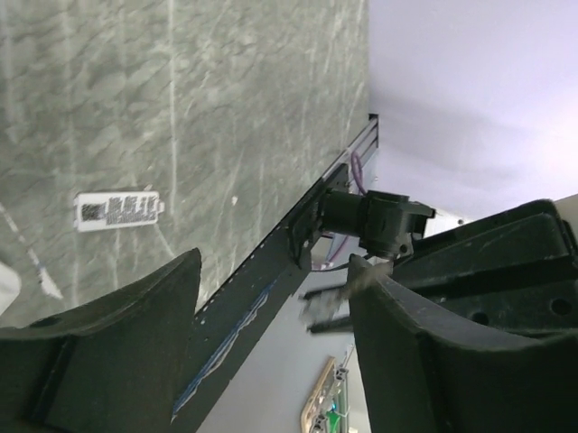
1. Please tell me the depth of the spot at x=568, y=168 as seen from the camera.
613 millimeters.
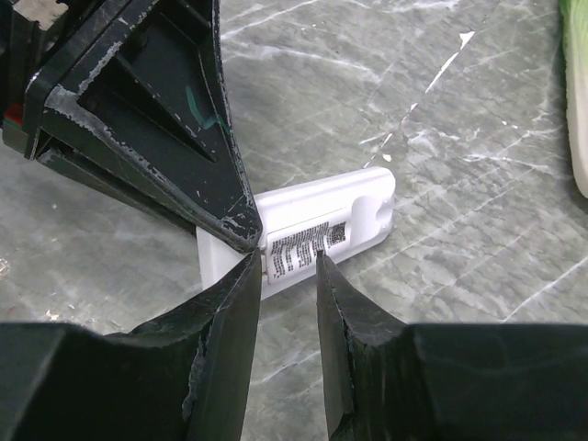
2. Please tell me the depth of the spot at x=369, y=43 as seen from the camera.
300 millimeters.
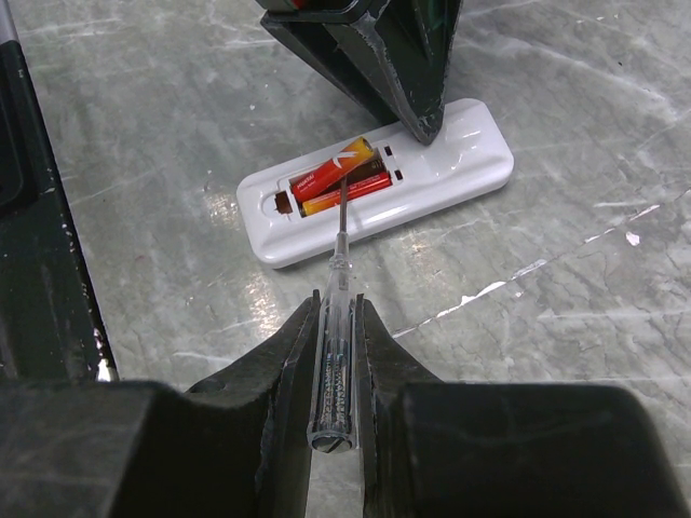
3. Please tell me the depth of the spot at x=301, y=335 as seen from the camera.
107 millimeters.
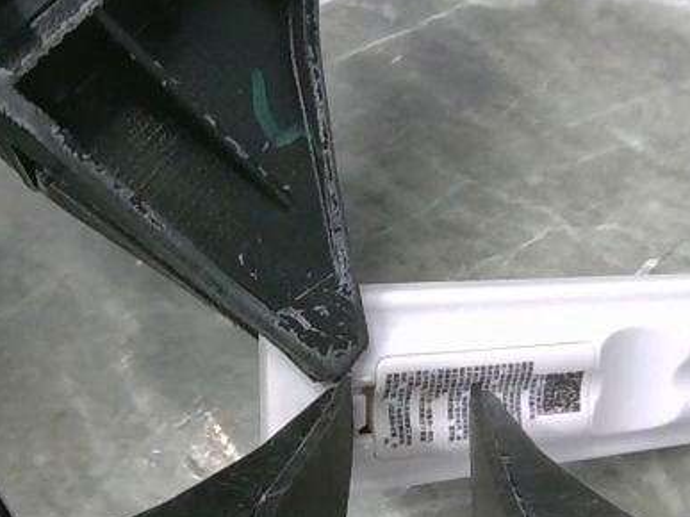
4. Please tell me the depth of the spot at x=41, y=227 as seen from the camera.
278 millimeters.
